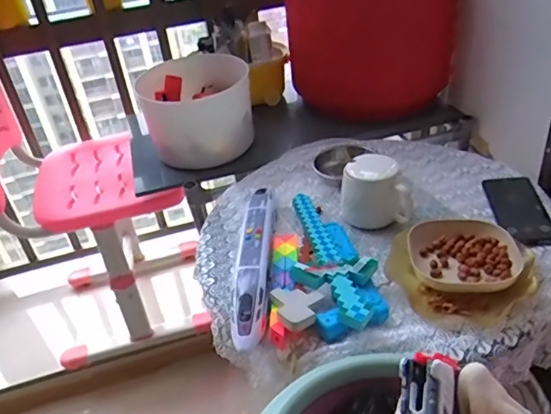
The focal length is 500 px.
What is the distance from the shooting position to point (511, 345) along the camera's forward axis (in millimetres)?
601

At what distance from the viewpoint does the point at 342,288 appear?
2.124 ft

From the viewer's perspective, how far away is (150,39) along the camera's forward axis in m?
1.286

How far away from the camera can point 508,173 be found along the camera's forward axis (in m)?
0.877

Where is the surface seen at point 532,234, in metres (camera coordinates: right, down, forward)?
(0.377, 0.040, 0.739)

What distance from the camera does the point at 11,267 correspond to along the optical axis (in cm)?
150.6

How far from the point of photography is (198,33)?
128.1 centimetres

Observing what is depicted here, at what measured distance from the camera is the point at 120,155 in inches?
49.05

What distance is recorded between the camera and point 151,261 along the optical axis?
154.4 centimetres

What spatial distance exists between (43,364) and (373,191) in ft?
5.048

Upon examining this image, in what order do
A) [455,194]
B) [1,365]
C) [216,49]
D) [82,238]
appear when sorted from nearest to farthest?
[455,194], [216,49], [82,238], [1,365]

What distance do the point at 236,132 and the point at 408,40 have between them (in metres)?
0.403

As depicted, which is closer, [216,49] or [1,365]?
[216,49]

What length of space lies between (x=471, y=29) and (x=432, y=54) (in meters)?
0.093

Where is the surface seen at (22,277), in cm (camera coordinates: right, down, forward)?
(-82.3, 22.9, 164.1)

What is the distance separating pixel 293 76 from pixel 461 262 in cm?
69.9

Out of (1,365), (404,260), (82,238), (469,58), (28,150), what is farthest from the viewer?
(1,365)

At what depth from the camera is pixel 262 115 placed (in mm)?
1275

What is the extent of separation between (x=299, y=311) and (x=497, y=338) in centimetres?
24.1

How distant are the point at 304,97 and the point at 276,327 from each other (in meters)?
0.781

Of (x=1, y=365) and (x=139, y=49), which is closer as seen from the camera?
(x=139, y=49)

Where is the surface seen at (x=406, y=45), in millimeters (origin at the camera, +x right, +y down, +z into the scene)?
(264, -324, 1017)

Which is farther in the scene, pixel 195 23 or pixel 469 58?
pixel 195 23
